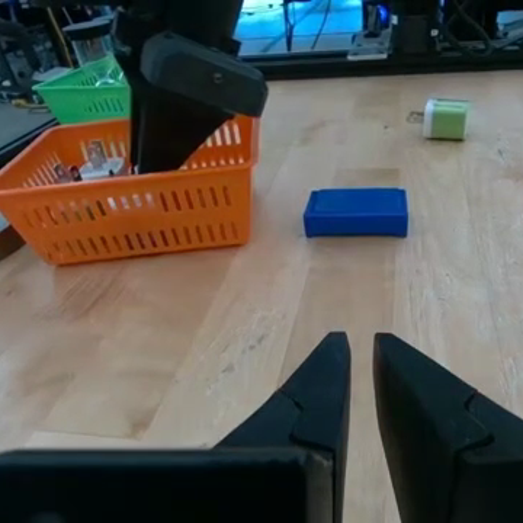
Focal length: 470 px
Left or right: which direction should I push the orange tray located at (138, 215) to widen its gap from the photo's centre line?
Left
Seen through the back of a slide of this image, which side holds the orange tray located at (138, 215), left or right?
Right
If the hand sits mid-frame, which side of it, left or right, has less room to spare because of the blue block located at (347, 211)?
Right
